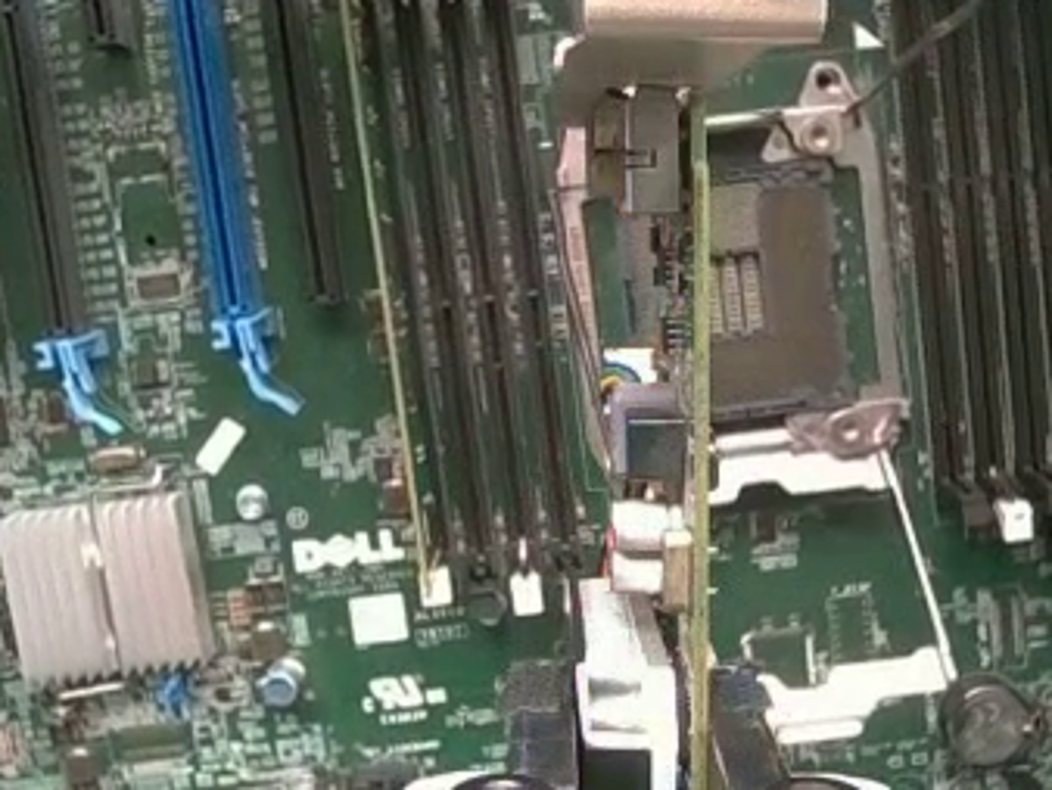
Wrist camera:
the on-screen vertical direction for getting the heatsink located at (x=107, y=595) to the motherboard located at (x=182, y=231) is up
the way the heatsink has to move sideways to be horizontally centred in the shot: right.
To bring the motherboard located at (x=182, y=231) to the horizontal middle of the image, push it to the right.
